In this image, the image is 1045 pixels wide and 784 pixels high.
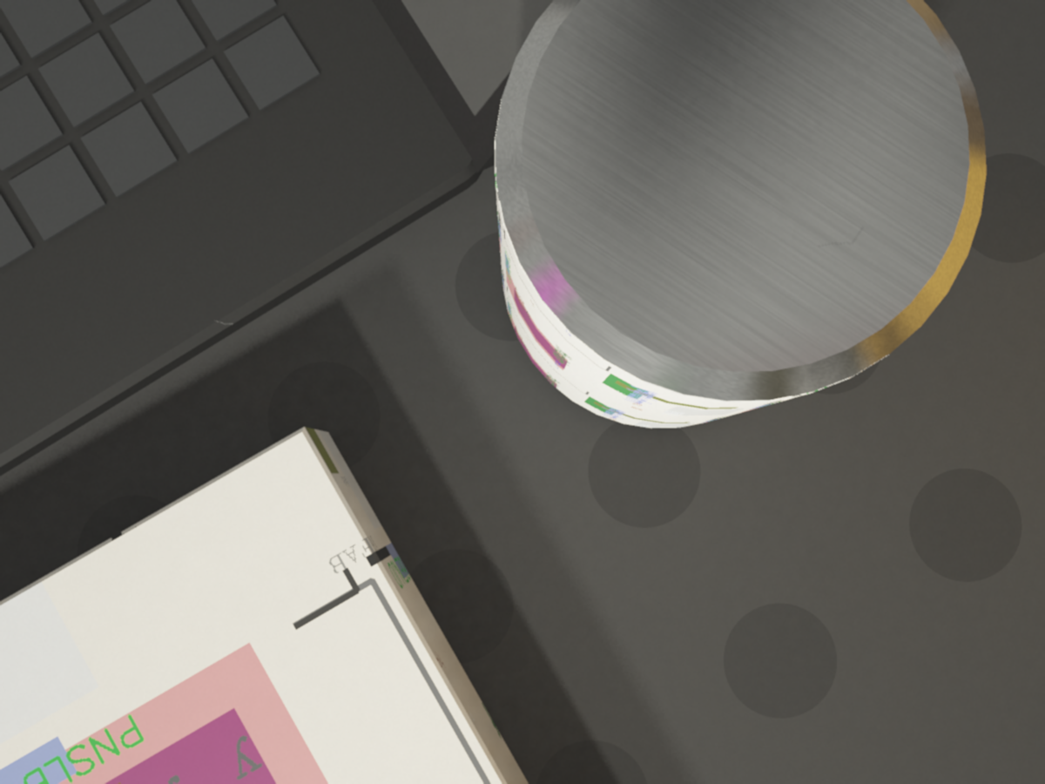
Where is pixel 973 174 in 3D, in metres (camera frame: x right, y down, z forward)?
(0.067, -0.032, 0.180)

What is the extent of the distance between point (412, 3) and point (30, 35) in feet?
0.292

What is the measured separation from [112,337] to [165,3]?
7.8 centimetres

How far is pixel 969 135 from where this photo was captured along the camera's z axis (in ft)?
0.588

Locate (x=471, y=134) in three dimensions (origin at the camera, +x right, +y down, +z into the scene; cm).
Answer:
(-1.2, -5.8, 27.4)

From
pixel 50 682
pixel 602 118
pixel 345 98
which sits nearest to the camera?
pixel 602 118

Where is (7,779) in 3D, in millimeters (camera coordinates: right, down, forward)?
(-104, 79, 246)

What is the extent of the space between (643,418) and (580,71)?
9.0cm

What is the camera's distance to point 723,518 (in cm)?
28.5

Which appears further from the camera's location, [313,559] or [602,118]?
[313,559]

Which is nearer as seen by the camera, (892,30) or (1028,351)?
(892,30)

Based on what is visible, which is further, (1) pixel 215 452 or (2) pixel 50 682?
(1) pixel 215 452

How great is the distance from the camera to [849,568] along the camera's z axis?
28.4 cm

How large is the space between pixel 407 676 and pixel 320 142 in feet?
0.397

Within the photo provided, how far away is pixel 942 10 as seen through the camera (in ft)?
0.962

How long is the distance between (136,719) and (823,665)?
0.153 meters

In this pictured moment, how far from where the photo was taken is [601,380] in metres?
0.208

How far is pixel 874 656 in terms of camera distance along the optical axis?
0.283 metres

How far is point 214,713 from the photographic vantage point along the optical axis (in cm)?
24.8

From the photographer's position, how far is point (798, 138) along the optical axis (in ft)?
0.587

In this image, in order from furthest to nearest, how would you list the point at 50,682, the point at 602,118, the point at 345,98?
the point at 345,98 > the point at 50,682 > the point at 602,118

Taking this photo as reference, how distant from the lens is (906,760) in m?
0.281

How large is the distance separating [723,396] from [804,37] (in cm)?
5.5
